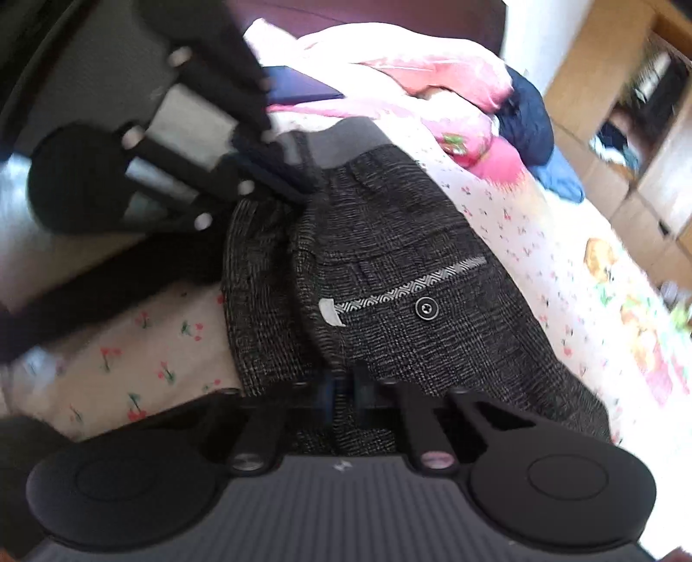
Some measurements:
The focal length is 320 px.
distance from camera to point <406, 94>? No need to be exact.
Estimated at 0.61 metres.
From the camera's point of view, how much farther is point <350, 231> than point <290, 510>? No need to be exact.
About 0.15 metres further away.
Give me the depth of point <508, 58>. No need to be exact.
It's 1.17 metres away.
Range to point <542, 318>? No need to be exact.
Maybe 0.25 metres.
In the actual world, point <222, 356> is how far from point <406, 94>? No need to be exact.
0.69 metres or so.
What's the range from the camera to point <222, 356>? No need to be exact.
Depth: 0.16 metres.
